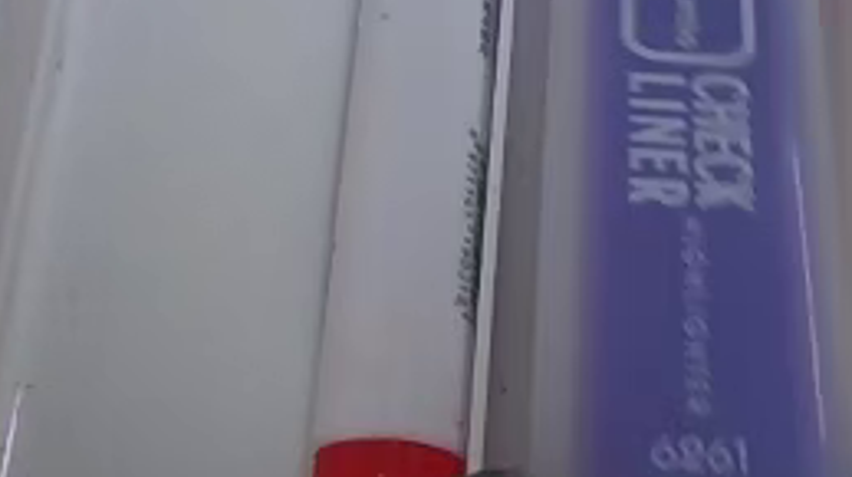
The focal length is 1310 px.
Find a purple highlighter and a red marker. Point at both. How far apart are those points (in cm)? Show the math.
Purple highlighter: at (692, 264), depth: about 10.3 cm
Red marker: at (419, 100), depth: about 12.7 cm
Gap across the image: about 3.1 cm
Depth gap = 12.7 - 10.3 = 2.4 cm
Straight-line distance = sqrt(gap across the image^2 + depth gap^2) = sqrt(3.1^2 + 2.4^2) = 3.9 cm
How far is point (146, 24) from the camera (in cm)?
13.9
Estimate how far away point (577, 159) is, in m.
0.113
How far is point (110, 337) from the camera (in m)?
0.128
